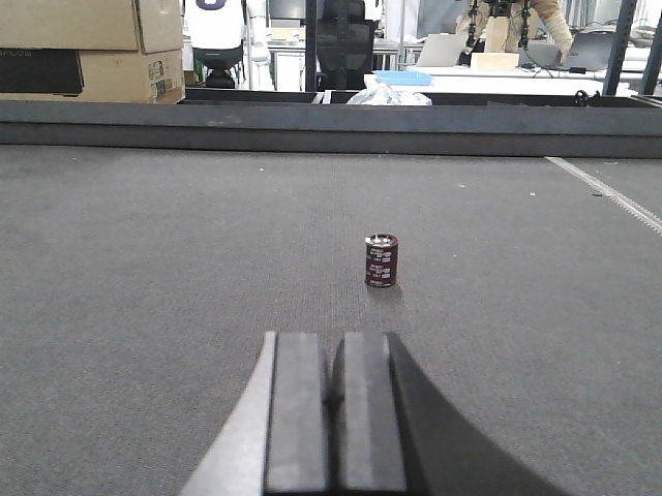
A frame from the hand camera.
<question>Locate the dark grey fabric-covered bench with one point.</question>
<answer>(x=156, y=289)</answer>
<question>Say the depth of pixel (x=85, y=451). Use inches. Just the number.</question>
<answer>11.3</answer>
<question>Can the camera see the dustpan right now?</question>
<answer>no</answer>
